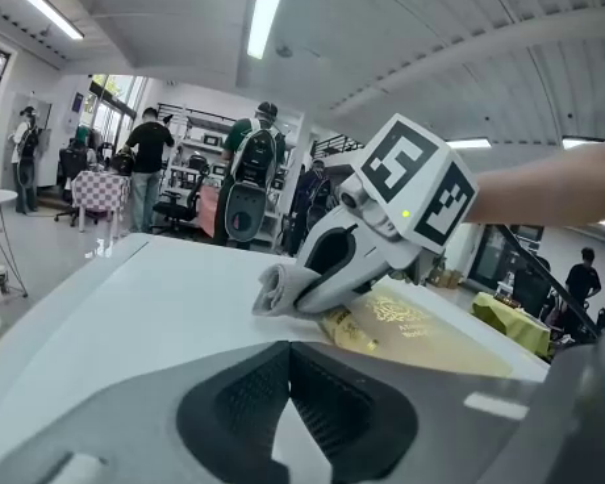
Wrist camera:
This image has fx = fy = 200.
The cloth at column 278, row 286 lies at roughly 18.2 cm from the camera.
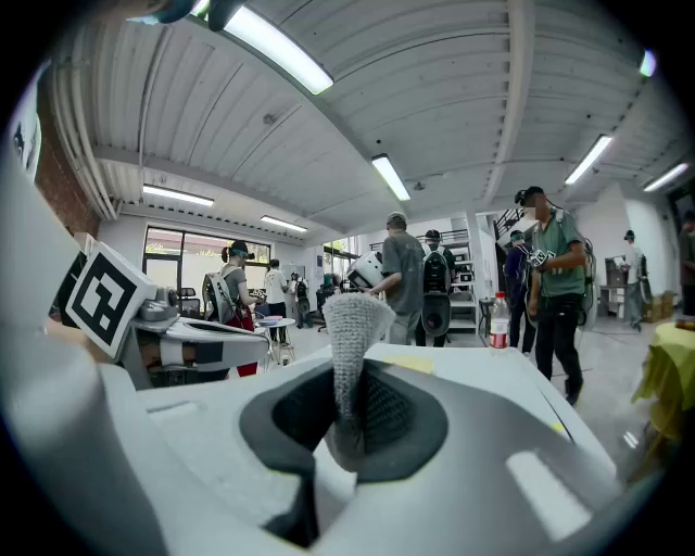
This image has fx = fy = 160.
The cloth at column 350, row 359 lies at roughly 7.6 cm from the camera.
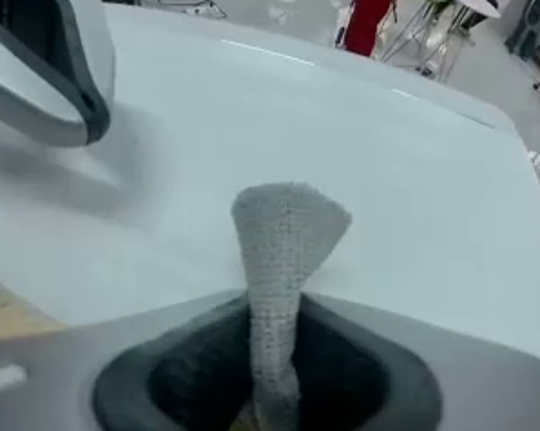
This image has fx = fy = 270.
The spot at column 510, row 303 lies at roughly 16.9 cm from the camera.
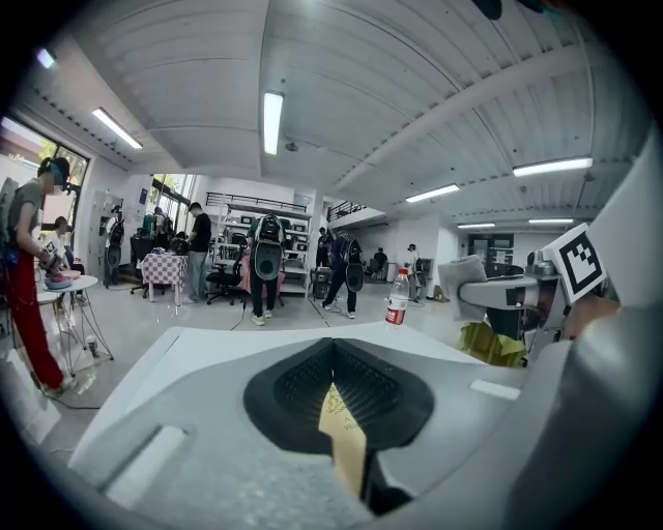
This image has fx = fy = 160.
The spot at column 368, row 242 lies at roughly 631.7 cm from the camera.
